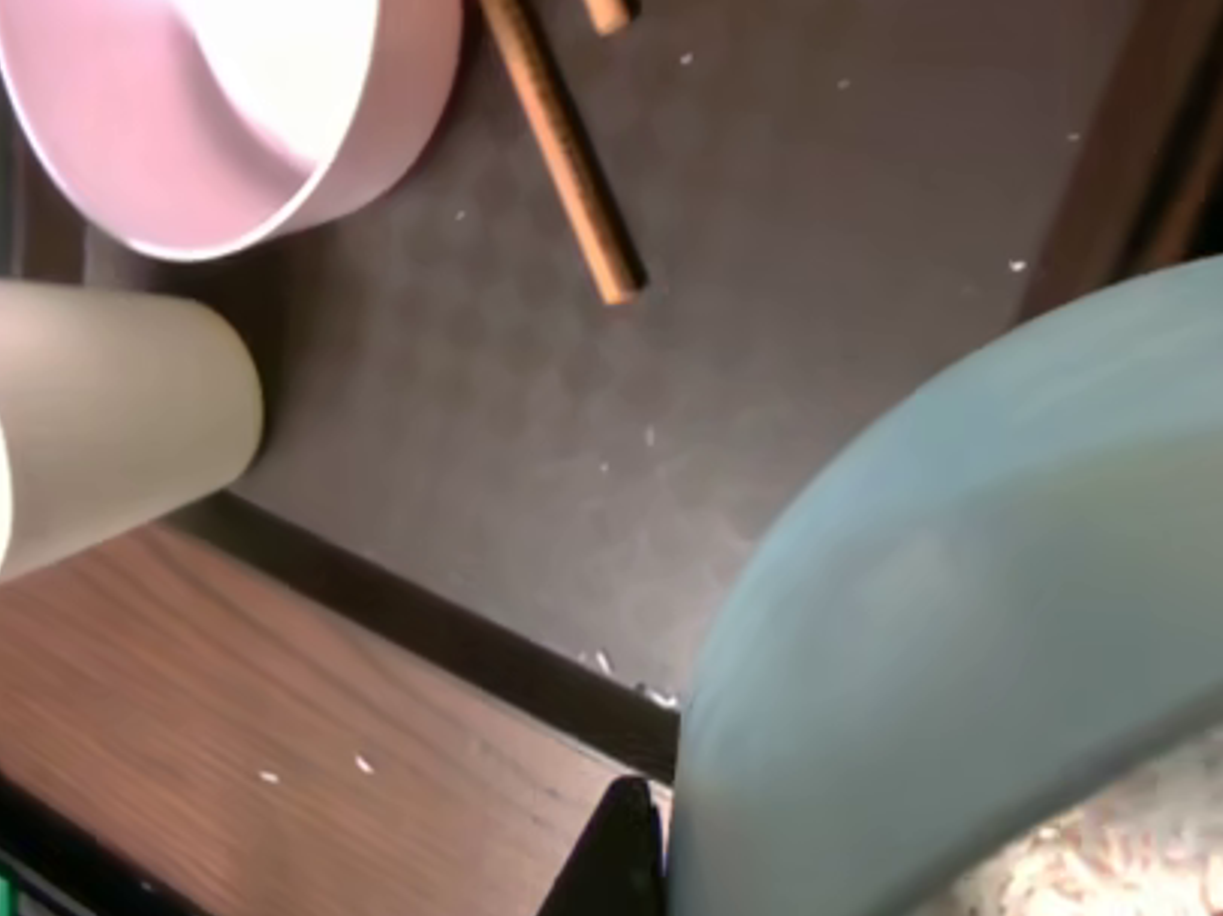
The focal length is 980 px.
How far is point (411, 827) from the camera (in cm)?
30.2
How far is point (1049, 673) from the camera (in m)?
0.060
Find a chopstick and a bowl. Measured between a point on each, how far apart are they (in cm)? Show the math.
Chopstick: at (597, 233), depth ≈ 22.4 cm
Bowl: at (230, 85), depth ≈ 25.7 cm
Offset in the image plane ≈ 11.1 cm
Depth offset = 25.7 - 22.4 = 3.3 cm
Straight-line distance = √(offset in the image plane² + depth offset²) = √(11.1² + 3.3²) = 11.6 cm
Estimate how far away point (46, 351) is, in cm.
22.3
